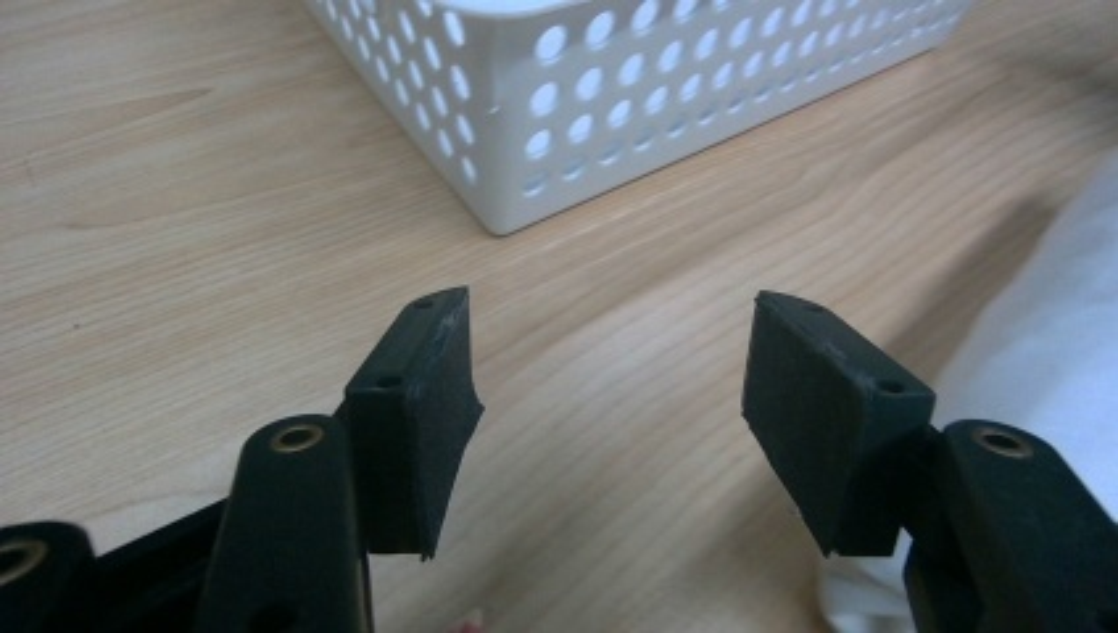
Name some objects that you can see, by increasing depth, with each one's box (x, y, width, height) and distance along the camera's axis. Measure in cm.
1. white cloth: [820, 153, 298, 480], 12.6 cm
2. white plastic basket: [306, 0, 664, 235], 15.1 cm

